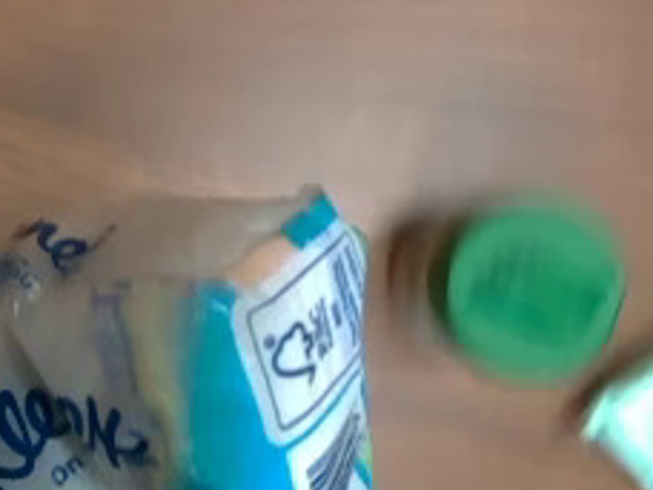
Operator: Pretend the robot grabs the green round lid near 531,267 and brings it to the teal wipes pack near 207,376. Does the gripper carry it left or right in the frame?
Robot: left
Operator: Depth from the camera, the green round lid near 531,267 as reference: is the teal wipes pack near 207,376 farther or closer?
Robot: closer
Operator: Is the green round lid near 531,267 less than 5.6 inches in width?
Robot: yes
